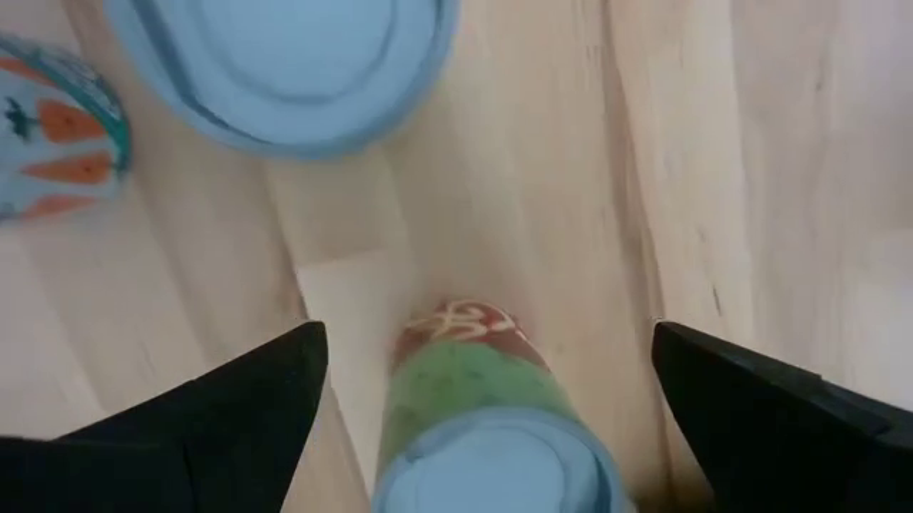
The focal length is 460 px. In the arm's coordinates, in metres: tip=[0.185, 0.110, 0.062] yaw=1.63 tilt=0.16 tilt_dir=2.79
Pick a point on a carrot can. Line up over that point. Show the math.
Carrot can: pixel (64, 130)
Spot straight below the gripper: (467, 265)
Error right in the image ≈ -0.121 m
Error up in the image ≈ 0.050 m
Image right, in the arm's axes = (cos(yaw), sin(yaw)) = (cos(1.63), sin(1.63)) = (-0.059, 0.998)
Image up, in the arm's axes = (-sin(yaw), cos(yaw)) = (-0.998, -0.059)
Move = error right × image right + error up × image up = -0.121 × (-0.059, 0.998) + 0.050 × (-0.998, -0.059) = (-0.043, -0.124) m
Target = tip + move = (0.185, 0.110) + (-0.043, -0.124) = (0.142, -0.014) m
Distance to move = √((-0.043)² + (-0.124)²) = 0.131 m
Lined up already (within 0.02 m)? 0.131 ≥ 0.02, so no
